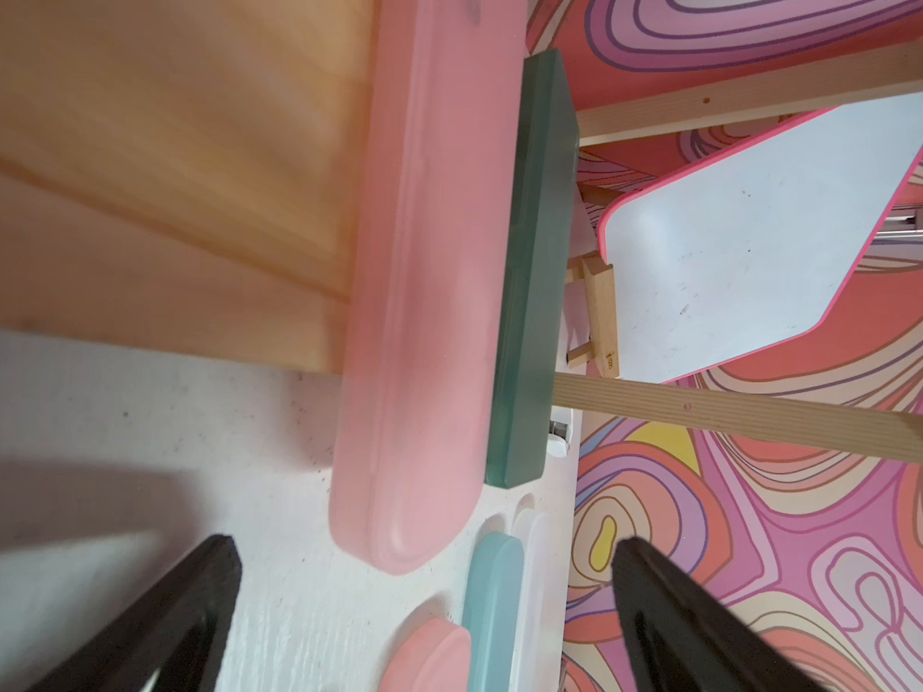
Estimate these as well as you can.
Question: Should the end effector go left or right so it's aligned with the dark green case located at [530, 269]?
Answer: right

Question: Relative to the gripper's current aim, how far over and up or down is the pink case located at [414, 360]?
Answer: 5 mm to the left and 32 mm up

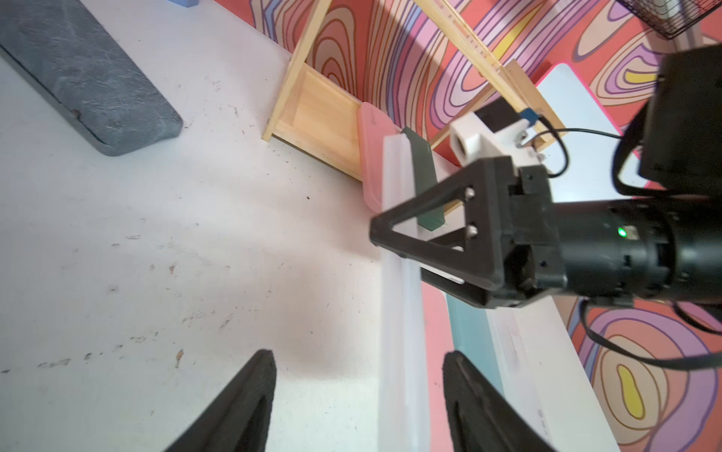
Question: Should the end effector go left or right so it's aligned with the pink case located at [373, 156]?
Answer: right

